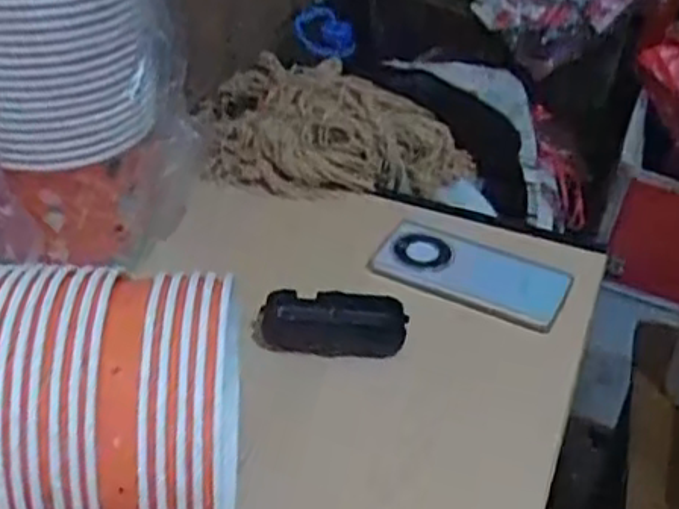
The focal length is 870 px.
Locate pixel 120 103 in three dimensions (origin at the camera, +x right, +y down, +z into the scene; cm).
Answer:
(-15.6, -10.7, 61.7)

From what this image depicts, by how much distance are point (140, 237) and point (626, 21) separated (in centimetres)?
123.0

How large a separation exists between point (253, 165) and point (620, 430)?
680 mm

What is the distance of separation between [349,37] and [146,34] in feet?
3.235

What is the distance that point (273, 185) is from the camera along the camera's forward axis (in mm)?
831

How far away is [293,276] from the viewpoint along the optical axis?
2.972ft

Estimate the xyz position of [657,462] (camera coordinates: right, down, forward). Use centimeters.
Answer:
(32.8, 21.5, 89.8)

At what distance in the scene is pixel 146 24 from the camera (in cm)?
60.4

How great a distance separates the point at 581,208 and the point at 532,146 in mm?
122

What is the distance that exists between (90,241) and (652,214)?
88.5 centimetres

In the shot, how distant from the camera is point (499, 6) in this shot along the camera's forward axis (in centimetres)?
143.7

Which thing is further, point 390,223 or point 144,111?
point 390,223

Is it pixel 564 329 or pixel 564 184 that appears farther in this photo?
pixel 564 184

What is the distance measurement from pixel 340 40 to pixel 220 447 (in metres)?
1.114

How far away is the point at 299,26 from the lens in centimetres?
148.8

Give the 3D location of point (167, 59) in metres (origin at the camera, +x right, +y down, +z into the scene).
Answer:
(-0.127, -0.144, 0.640)

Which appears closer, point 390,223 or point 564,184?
point 390,223

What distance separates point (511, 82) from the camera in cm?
134.1

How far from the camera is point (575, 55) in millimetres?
1632

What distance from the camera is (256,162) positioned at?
82.2 cm

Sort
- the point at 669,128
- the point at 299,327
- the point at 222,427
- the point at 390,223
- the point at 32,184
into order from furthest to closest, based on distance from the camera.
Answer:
the point at 669,128
the point at 390,223
the point at 299,327
the point at 32,184
the point at 222,427

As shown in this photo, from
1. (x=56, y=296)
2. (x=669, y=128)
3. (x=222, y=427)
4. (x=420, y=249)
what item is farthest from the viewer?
(x=669, y=128)

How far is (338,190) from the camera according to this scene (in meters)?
0.831
